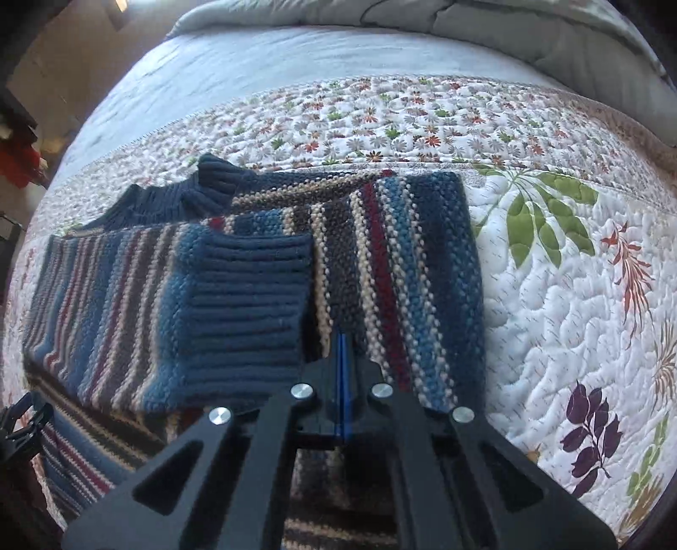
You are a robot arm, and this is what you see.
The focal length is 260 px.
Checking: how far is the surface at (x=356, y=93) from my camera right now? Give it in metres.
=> 0.239 metres
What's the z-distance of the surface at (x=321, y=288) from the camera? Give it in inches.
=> 5.3 inches
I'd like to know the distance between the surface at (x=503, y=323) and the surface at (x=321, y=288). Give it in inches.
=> 4.2 inches
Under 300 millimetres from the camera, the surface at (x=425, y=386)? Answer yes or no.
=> yes
